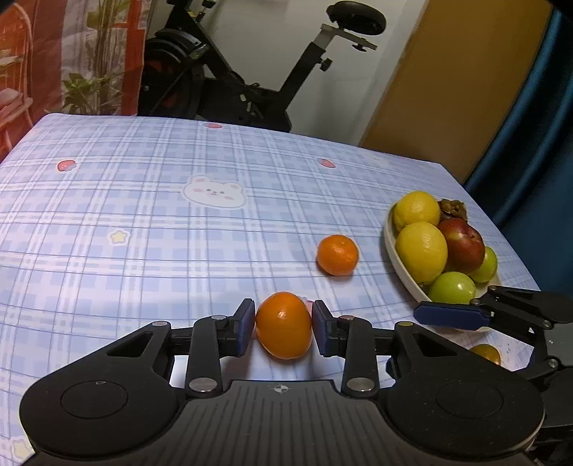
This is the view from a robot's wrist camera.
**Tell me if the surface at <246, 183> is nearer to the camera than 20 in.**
yes

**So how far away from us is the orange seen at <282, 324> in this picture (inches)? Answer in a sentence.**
The orange seen at <282, 324> sits about 5.5 in away.

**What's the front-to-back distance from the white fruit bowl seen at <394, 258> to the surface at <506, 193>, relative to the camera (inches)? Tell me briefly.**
11.4 in more distance.

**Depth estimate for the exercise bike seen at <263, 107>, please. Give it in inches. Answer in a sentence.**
The depth is 38.3 in.

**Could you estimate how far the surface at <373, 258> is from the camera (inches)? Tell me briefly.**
Approximately 10.3 in.

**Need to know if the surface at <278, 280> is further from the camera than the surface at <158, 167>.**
no

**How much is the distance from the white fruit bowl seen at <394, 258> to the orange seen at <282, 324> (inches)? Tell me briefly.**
Roughly 5.6 in.

